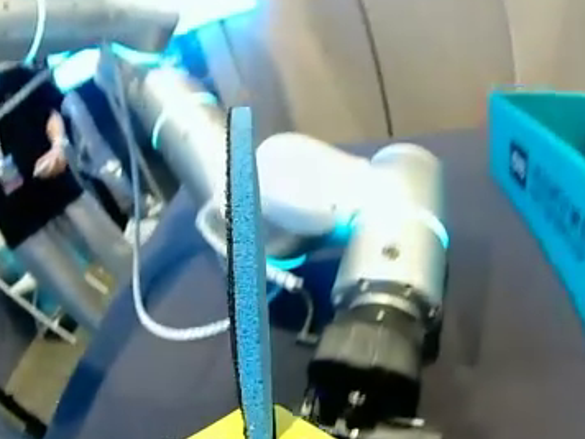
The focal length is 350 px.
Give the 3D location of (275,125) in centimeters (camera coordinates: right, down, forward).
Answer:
(-9.2, -54.7, 196.2)

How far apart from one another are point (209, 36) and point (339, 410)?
1.97 m

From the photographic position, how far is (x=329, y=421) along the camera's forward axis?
20.7cm

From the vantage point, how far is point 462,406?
0.24 m

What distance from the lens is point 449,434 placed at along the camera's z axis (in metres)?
0.22

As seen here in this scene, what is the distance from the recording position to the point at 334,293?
0.894ft

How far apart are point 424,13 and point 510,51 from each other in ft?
1.40

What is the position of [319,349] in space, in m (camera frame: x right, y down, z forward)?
(0.016, 0.074, 0.189)

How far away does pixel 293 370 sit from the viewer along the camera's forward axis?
0.32m

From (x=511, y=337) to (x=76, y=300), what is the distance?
133.9 cm

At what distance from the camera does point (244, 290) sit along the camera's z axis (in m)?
0.09

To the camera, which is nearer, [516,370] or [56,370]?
[516,370]

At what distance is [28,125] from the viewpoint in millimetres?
890

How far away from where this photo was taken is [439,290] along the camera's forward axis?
0.26 meters

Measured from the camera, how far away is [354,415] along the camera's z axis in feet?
0.64

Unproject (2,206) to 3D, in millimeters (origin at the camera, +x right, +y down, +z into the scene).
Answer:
(-986, -98, 887)

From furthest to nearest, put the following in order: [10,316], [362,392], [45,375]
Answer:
[10,316], [45,375], [362,392]

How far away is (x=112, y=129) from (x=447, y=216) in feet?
8.62

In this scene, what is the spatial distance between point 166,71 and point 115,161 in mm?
2243

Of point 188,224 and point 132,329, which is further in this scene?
point 188,224

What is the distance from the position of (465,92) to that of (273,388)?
1.66 metres

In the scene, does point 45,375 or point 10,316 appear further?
point 10,316

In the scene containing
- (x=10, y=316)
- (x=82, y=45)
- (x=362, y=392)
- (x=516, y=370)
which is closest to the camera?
(x=362, y=392)
